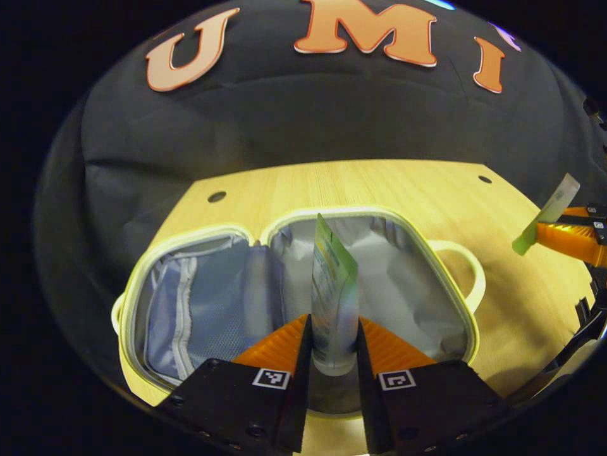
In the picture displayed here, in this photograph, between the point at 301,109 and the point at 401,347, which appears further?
the point at 301,109

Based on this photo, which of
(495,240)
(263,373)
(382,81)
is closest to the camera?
(263,373)

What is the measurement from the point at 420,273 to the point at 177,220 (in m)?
0.55

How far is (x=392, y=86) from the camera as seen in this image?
37.1 cm

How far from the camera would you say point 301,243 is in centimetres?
32.8

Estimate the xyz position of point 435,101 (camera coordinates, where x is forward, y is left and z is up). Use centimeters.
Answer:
(38.8, -36.4, 43.7)

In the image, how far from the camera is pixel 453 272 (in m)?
0.25

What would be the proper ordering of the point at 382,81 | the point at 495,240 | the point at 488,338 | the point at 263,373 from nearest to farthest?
the point at 263,373 → the point at 488,338 → the point at 495,240 → the point at 382,81

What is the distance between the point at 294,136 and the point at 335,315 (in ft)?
1.79

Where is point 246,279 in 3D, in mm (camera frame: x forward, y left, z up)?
(243, 74, -73)

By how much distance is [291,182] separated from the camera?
21.25 inches

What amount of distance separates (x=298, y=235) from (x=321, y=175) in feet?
0.97

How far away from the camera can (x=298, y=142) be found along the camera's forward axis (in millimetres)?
536

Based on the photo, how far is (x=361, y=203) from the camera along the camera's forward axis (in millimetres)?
426

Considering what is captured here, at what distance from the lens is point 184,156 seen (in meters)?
0.54

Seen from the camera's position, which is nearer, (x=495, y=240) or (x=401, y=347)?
(x=401, y=347)

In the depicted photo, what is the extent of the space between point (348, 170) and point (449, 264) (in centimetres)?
41.0

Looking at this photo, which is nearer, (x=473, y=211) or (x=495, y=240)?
(x=495, y=240)

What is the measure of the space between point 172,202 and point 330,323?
0.79m

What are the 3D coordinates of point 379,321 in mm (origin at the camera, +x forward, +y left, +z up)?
(215, -90, -133)

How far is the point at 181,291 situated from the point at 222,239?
0.409 feet

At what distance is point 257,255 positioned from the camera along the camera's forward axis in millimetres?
266

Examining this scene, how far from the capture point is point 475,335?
0.374 ft
